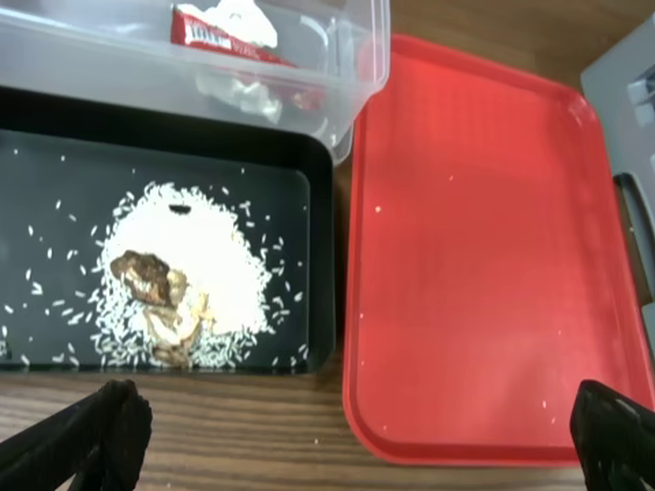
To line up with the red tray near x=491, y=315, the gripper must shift right.
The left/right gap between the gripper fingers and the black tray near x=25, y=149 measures 9.5in to the left.
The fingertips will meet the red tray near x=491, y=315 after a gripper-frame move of 4.6in to the right, 6.1in down and 10.0in forward.
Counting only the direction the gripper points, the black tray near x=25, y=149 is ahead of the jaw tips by 9.6in.
